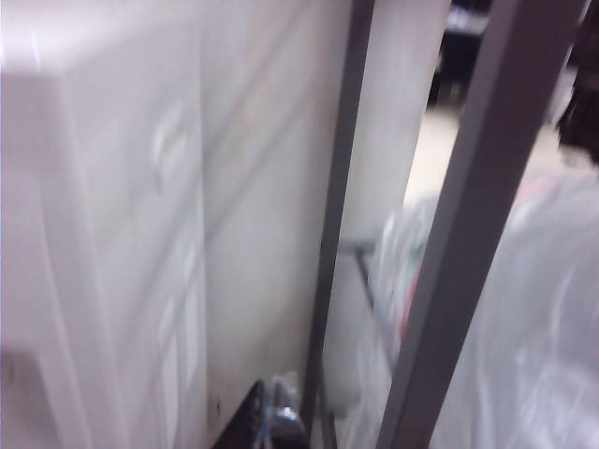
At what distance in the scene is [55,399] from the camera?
0.795 feet

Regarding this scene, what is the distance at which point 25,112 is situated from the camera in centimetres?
16.7

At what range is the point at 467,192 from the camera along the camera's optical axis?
0.496ft

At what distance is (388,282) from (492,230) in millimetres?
245

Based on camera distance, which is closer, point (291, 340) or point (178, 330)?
point (178, 330)

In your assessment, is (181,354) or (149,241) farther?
(181,354)

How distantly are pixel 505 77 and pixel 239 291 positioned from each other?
1.625 feet

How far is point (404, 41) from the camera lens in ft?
1.462

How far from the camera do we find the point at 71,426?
0.833ft

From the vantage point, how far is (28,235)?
0.628ft

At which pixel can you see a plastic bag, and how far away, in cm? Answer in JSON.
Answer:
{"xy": [524, 327], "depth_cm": 20.2}

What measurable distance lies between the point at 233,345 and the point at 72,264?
0.455m

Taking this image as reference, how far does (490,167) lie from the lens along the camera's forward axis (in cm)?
14.6

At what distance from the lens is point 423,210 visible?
0.427 metres

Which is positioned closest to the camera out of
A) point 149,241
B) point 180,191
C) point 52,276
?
point 52,276

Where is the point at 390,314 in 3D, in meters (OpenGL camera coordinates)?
(0.074, -0.079, -0.368)

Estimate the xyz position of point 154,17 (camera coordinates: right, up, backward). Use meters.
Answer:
(-0.100, 0.138, -0.286)

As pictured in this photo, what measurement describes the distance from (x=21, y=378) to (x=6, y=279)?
71 millimetres
